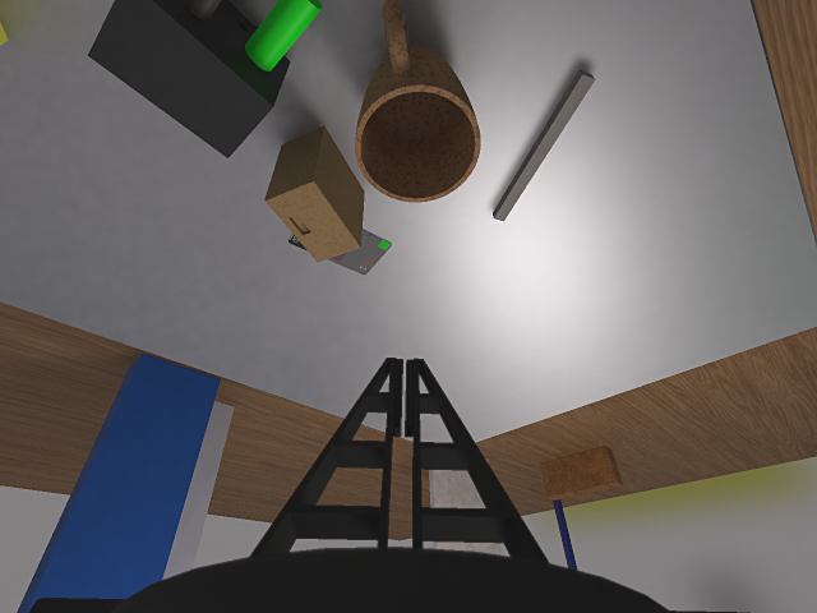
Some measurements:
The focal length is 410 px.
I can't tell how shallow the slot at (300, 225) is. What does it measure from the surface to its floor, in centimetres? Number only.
0.3
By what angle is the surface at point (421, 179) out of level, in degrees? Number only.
87
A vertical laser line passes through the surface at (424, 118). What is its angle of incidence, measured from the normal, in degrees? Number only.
0
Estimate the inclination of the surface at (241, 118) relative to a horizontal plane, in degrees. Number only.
0
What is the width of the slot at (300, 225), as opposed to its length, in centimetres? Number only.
0.7
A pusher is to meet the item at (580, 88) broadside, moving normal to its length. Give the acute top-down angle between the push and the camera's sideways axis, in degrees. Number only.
19
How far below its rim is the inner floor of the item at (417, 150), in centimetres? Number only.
6.4
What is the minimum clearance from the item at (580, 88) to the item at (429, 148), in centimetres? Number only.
6.9
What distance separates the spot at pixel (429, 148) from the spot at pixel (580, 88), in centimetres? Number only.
10.9
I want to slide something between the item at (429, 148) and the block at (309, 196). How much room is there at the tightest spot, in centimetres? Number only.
3.1
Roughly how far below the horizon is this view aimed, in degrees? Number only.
38
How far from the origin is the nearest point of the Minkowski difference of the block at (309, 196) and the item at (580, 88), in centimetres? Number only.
11.7
